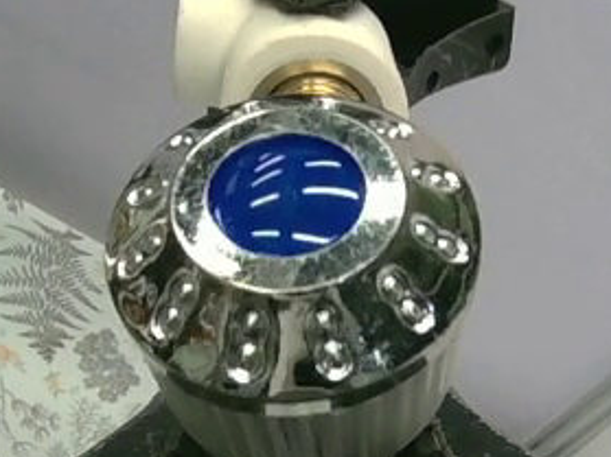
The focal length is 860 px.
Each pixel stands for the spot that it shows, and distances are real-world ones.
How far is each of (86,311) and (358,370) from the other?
667 millimetres

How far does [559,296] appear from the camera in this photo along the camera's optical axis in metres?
0.86

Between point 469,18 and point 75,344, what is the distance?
510mm

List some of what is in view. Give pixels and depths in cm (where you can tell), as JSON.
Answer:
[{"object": "brass thread", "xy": [320, 75]}, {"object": "fitting", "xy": [220, 20], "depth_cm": 18.1}, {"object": "knob", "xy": [292, 265], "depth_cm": 8.6}]

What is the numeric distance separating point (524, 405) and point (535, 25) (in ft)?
1.46

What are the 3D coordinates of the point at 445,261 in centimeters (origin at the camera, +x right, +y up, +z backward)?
(1.4, -0.3, -8.8)

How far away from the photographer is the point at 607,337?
0.89 m

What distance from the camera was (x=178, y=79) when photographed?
0.645ft

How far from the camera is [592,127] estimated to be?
760mm

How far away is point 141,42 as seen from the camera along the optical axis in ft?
2.44

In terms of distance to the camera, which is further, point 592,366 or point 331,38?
point 592,366

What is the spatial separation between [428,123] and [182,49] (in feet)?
1.96

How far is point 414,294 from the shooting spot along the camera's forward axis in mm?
86

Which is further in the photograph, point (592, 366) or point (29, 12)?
point (592, 366)

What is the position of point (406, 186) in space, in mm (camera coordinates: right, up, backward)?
(11, 4, -92)

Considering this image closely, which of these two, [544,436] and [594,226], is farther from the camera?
[544,436]

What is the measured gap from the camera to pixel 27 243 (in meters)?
0.73

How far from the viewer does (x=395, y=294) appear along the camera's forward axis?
0.279ft
